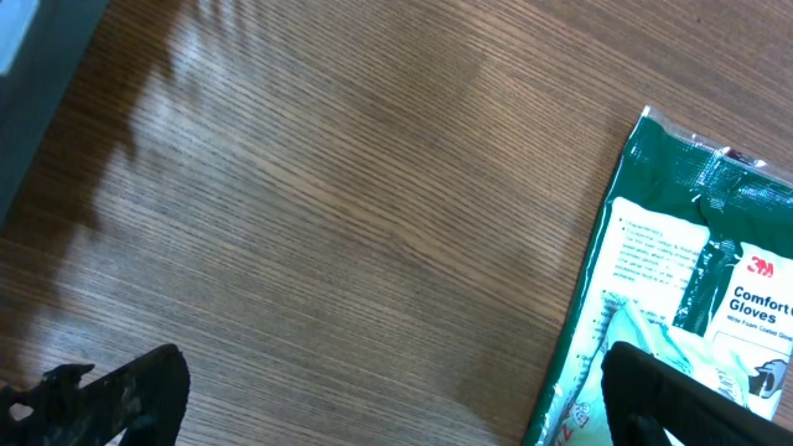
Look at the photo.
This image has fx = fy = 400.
Relative to the TCP, is the green package @ (689, 249) off to the right? Return a boolean. True
Tool tip moves 30 cm along its heading. Still short of the green package @ (689, 249) afterwards? Return a boolean. False
